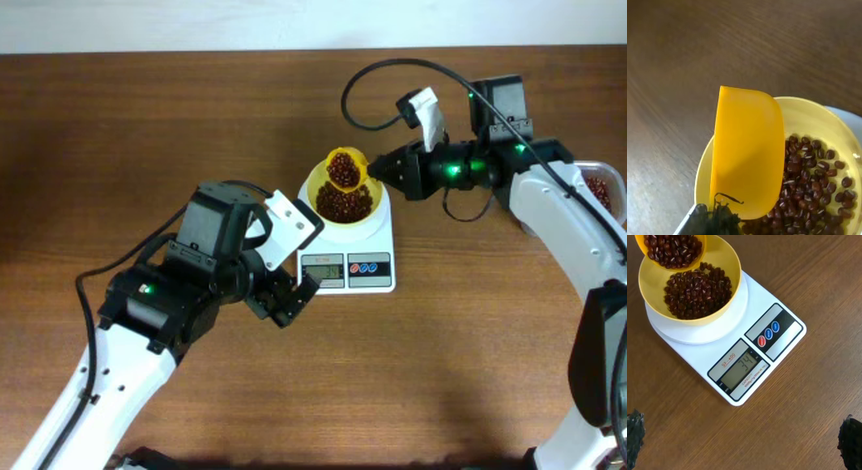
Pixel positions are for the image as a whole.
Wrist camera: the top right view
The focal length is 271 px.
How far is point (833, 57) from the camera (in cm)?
27.4
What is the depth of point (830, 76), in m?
0.27
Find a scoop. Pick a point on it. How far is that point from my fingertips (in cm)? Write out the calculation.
Where the fingertips would meet: pixel (714, 219), depth ≈ 9.5 cm
Scoop: pixel (747, 150), depth ≈ 11.8 cm
Forward = object depth - fingertip depth = 11.8 - 9.5 = 2.3 cm
Right of the fingertips ≈ 1.4 cm
Down from the fingertips ≈ -2.1 cm
Total distance = √(forward² + right² + down²) = √(2.3² + 1.4² + (-2.1)²) = 3.4 cm
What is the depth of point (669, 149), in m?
0.36
